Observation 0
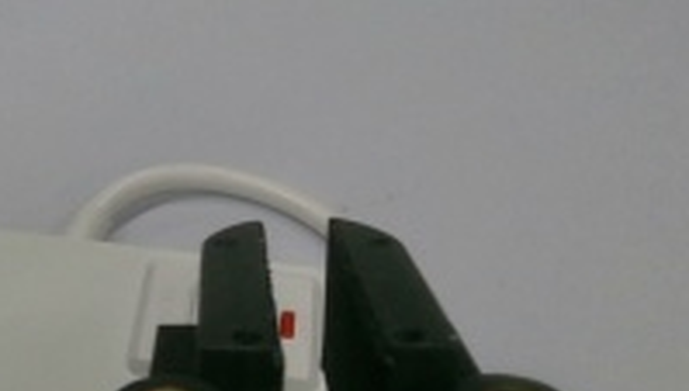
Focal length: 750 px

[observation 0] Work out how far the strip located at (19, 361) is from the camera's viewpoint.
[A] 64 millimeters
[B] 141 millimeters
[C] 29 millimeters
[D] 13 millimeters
B
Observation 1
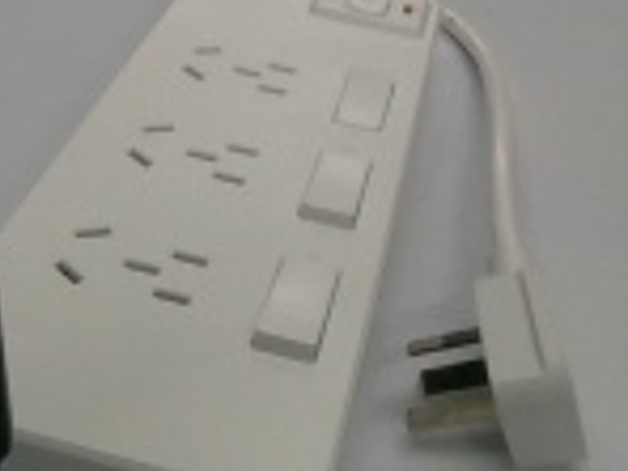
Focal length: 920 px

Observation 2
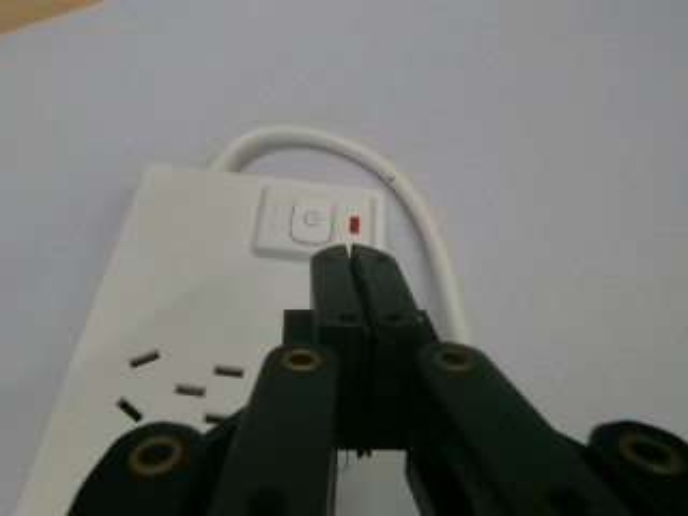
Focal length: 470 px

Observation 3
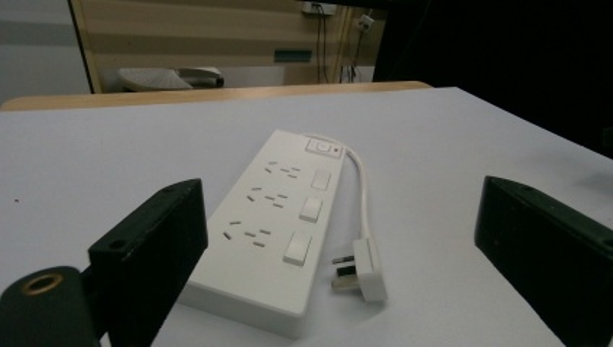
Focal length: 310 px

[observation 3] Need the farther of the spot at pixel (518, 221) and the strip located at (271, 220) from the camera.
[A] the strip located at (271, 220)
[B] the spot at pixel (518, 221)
A
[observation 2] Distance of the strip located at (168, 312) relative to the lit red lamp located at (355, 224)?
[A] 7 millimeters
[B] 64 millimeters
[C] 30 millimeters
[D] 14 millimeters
B
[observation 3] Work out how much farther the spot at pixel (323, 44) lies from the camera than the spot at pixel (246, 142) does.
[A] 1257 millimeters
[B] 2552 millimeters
A
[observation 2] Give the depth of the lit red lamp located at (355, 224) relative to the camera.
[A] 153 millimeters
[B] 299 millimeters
A
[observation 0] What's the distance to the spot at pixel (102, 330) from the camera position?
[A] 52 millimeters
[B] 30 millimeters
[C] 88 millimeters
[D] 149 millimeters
D
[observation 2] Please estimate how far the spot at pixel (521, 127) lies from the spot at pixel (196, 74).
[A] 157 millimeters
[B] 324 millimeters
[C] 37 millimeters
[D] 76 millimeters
A
